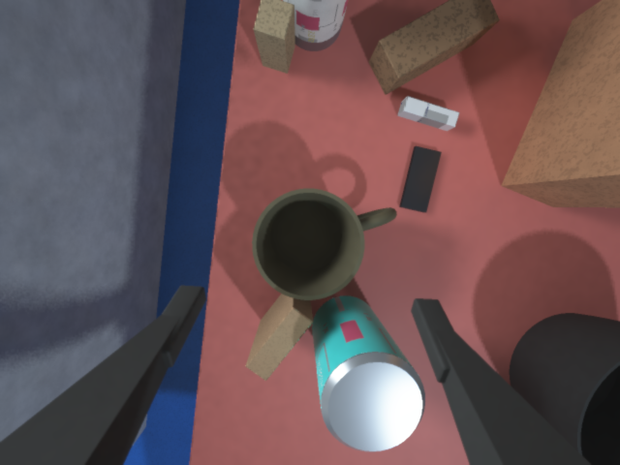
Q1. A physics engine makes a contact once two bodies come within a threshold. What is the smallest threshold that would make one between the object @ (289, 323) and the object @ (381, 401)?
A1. 2.0 cm

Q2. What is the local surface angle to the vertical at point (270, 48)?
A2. 0 deg

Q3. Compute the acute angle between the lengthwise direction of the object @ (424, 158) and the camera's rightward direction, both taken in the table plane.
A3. 78 deg

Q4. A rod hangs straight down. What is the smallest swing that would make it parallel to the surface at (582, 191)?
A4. 0 deg

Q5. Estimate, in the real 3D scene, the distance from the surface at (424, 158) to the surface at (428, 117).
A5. 3.7 cm

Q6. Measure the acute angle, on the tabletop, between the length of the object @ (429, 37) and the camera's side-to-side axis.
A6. 30 deg

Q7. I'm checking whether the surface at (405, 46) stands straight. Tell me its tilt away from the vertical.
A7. 90 deg

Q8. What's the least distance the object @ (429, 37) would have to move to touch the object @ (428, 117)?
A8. 1.3 cm

